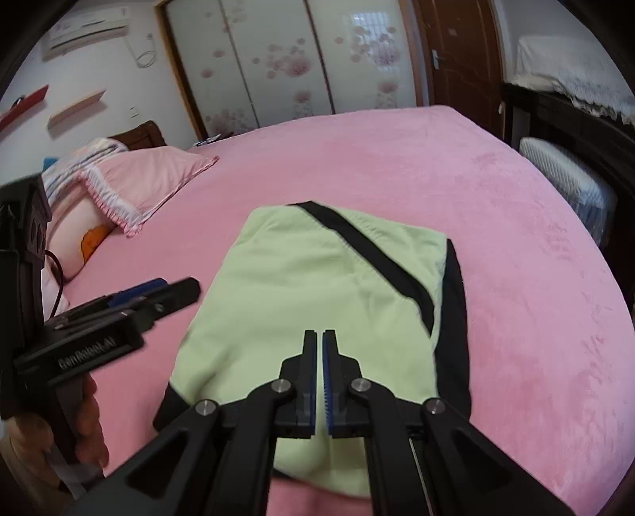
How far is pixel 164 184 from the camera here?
2.505 feet

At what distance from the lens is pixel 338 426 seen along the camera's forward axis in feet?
0.203

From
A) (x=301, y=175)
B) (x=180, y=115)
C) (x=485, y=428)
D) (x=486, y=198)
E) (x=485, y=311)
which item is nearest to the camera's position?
(x=485, y=428)

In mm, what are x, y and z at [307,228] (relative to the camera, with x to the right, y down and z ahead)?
(-13, -54, 289)

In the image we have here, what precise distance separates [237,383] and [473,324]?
23.3 cm

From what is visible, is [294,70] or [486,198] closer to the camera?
[486,198]

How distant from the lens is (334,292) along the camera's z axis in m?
0.226

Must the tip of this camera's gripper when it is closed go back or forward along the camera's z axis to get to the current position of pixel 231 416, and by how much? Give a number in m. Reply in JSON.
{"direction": "back", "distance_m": 0.065}

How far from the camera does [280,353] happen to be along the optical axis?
7.50 inches

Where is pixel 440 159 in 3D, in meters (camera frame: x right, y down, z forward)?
(0.295, -0.274, 0.483)

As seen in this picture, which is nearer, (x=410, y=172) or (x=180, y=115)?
(x=410, y=172)

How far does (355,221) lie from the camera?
282mm

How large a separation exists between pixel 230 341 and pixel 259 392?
146 millimetres

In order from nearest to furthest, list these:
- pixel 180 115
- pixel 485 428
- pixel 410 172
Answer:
pixel 485 428
pixel 410 172
pixel 180 115

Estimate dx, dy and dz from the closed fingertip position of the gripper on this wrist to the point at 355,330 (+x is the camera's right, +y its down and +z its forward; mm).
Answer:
(30, 11, 66)

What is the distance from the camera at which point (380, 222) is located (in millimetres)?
278

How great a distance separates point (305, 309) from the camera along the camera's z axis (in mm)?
217

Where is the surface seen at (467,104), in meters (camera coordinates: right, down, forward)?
(1.577, -1.774, 1.726)

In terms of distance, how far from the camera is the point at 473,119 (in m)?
1.815

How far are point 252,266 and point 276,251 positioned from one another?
32 millimetres

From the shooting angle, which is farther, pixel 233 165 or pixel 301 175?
pixel 233 165

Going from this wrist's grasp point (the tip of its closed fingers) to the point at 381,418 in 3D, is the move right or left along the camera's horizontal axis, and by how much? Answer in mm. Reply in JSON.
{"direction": "right", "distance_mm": 17}

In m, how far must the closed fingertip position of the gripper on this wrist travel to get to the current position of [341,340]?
0.066

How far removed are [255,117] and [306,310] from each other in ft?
7.439

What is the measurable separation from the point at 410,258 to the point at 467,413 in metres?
0.164

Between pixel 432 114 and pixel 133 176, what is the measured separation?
1.301 metres

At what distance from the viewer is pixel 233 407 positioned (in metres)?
0.068
